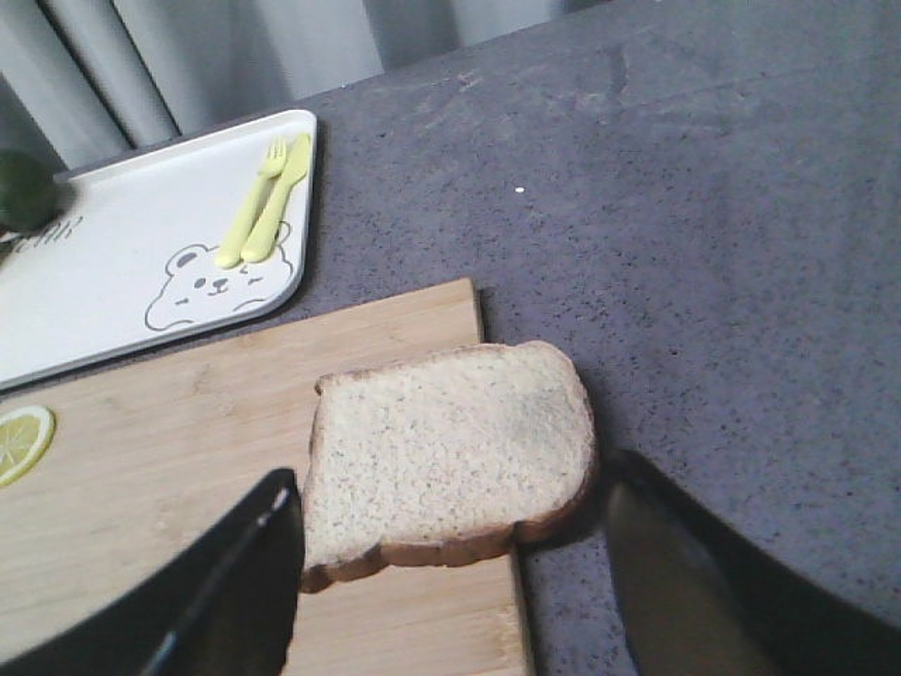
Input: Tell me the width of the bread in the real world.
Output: It measures about 13.4 centimeters.
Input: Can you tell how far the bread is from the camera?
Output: About 31.3 centimeters.
